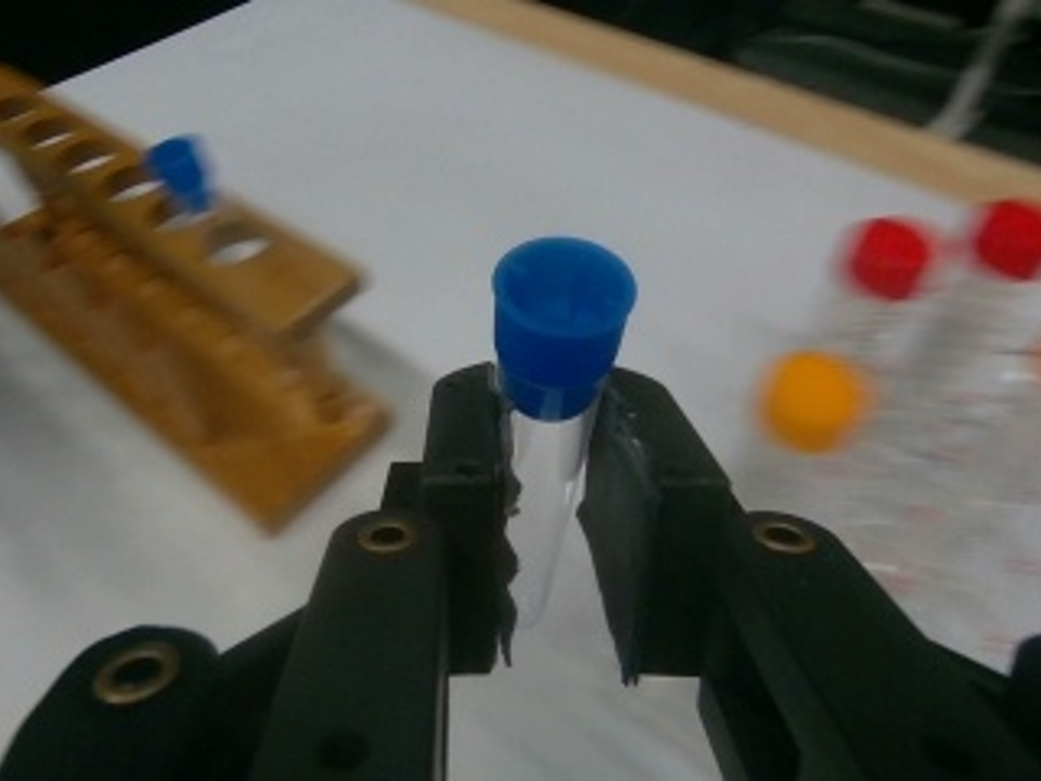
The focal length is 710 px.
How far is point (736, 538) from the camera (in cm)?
7.1
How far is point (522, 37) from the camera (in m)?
0.556
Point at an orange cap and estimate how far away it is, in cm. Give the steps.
Pixel: (811, 405)
Edge pixels: (773, 374), (854, 428)
Span in the image = √((854 − 773)² + (428 − 374)²) = 97 px
True span ≈ 1.9 cm
Depth = focal length × true span / span in the image = 710 × 1.9 / 97 = 13.9 cm
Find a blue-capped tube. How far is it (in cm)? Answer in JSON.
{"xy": [564, 281], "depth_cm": 7.0}
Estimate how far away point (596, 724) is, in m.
0.218
